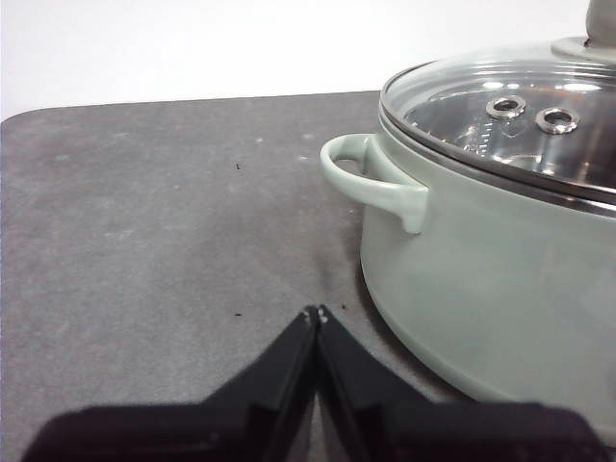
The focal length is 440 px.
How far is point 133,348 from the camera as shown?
0.277 meters

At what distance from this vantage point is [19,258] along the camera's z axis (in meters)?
0.360

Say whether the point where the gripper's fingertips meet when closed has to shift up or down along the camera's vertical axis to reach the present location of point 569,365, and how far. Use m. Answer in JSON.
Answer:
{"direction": "down", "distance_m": 0.029}

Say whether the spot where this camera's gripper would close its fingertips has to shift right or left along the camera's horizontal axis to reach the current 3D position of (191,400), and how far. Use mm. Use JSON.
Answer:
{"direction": "left", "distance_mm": 69}

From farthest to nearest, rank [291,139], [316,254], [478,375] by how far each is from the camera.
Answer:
[291,139] → [316,254] → [478,375]

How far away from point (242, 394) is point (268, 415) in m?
0.015

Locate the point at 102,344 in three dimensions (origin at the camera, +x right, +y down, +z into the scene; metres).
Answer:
(-0.136, 0.072, 0.280)

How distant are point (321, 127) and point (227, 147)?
141mm

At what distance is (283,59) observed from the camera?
725 millimetres

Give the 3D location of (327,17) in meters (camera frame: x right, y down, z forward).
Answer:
(0.020, -0.343, 0.705)

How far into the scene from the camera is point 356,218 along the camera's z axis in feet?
1.343

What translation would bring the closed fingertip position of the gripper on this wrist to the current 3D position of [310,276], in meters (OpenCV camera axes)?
(-0.004, 0.008, 0.204)

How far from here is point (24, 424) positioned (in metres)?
0.233

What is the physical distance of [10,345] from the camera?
0.280 metres

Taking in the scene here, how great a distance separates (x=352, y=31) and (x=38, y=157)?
502mm

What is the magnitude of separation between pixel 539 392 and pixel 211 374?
6.88 inches

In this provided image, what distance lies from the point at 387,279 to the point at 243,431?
0.644 feet

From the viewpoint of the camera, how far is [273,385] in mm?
85

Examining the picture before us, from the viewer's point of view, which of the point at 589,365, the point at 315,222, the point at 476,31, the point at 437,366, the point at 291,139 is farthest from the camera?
the point at 476,31

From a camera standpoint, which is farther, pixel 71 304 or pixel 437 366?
pixel 71 304

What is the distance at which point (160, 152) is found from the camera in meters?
0.545

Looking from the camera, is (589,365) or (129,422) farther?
(589,365)

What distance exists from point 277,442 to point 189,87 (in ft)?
2.396

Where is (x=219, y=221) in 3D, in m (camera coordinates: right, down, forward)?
(-0.089, -0.009, 0.405)

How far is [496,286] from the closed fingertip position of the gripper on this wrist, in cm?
9.5

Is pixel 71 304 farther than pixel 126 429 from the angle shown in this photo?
Yes

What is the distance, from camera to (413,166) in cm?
20.2
